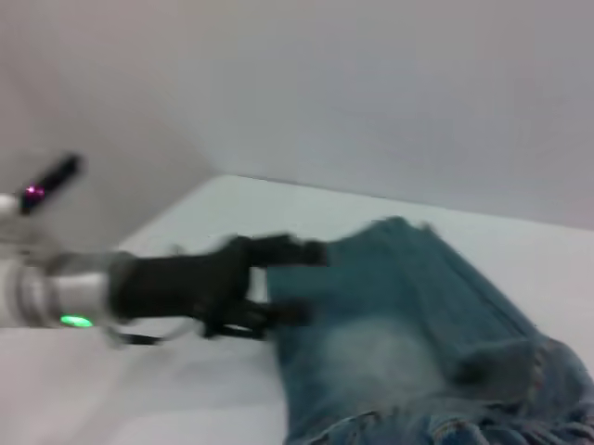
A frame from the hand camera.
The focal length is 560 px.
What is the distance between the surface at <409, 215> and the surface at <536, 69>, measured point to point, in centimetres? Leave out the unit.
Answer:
23.7
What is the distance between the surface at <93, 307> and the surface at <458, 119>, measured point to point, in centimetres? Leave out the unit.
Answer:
33.5
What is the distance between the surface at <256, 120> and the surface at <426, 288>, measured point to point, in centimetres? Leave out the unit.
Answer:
36.6
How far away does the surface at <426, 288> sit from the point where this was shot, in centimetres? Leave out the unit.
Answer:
47.7
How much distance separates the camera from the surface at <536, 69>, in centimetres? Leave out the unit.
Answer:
40.9
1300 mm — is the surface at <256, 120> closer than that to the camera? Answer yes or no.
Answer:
Yes.
